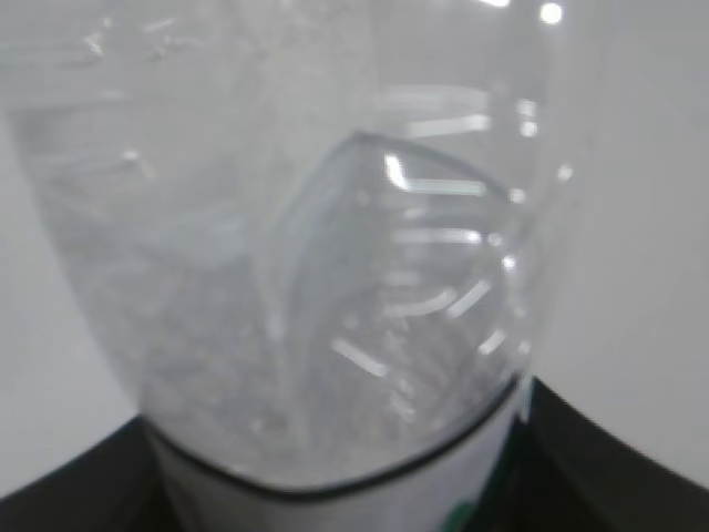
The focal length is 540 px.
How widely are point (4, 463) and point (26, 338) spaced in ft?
0.232

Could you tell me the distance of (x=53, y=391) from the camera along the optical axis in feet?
1.149

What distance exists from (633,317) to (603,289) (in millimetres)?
23

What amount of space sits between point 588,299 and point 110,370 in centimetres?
33.8

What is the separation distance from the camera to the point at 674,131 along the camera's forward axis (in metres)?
0.365

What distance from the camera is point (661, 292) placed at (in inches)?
12.61

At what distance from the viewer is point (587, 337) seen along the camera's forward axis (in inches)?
12.46

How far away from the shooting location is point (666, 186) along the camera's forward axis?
34.7 centimetres

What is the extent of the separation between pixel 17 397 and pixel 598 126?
404mm

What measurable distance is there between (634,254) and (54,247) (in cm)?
36.6

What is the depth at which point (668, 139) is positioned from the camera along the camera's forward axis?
362mm

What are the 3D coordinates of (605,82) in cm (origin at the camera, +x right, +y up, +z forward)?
(17.4, 11.4, 38.3)

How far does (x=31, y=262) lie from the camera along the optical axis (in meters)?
0.337

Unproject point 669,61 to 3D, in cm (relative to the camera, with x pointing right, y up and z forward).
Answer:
(21.7, 12.8, 38.1)

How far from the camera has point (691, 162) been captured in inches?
13.74

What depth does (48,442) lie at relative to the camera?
34.4 cm

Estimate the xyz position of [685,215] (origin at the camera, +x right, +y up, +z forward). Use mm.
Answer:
(202, 19, 337)

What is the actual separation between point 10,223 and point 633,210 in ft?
1.240
